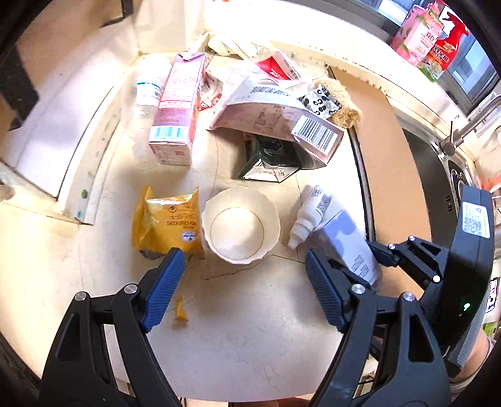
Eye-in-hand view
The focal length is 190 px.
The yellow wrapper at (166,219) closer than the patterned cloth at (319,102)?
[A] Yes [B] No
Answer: [A] Yes
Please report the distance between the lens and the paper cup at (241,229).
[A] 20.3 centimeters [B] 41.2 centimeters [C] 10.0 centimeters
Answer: [A] 20.3 centimeters
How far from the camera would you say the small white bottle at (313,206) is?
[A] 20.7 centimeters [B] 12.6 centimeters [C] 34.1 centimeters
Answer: [A] 20.7 centimeters
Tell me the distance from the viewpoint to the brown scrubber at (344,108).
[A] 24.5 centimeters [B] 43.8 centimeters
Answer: [A] 24.5 centimeters
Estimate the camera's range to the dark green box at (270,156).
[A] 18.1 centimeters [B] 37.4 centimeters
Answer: [A] 18.1 centimeters
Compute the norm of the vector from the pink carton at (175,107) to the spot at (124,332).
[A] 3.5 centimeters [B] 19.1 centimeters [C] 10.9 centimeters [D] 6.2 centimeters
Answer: [B] 19.1 centimeters
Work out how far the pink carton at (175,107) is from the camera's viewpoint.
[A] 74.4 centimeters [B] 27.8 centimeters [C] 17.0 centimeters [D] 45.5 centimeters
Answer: [C] 17.0 centimeters
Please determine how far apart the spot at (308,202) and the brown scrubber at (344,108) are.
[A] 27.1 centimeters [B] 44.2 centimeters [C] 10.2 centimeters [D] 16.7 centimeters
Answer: [D] 16.7 centimeters
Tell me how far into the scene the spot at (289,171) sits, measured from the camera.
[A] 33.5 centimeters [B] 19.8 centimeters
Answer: [B] 19.8 centimeters
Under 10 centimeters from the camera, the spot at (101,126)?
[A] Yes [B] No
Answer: [B] No
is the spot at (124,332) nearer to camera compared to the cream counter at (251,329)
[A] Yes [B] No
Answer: [A] Yes
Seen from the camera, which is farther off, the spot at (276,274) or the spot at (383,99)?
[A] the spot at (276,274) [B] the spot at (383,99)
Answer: [B] the spot at (383,99)
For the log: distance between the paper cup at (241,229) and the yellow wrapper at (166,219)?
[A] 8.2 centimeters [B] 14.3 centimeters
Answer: [A] 8.2 centimeters
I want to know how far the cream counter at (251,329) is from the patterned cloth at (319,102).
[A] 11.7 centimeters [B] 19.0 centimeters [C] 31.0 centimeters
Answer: [C] 31.0 centimeters
